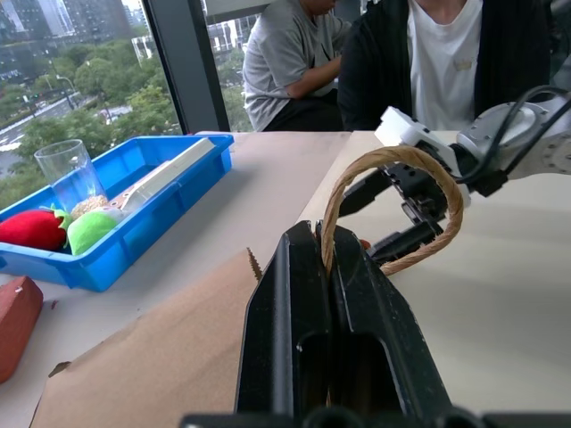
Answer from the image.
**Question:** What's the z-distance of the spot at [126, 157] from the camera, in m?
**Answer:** 0.636 m

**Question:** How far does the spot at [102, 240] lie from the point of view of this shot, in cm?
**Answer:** 38.0 cm

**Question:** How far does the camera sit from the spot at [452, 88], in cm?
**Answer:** 85.9 cm

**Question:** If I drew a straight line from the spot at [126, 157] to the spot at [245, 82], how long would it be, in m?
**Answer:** 0.669 m

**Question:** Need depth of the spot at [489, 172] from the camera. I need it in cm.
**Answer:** 28.4 cm

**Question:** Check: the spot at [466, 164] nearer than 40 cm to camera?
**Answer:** yes

